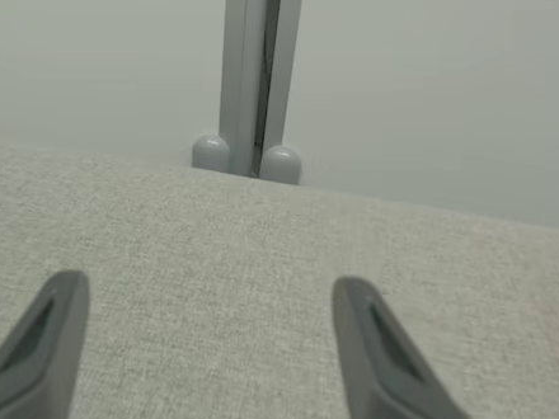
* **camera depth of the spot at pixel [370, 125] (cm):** 58
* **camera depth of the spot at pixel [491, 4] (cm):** 52
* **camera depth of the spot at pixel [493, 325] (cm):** 24
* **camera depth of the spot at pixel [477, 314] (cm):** 24
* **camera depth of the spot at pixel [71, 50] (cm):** 59
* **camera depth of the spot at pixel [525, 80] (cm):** 54
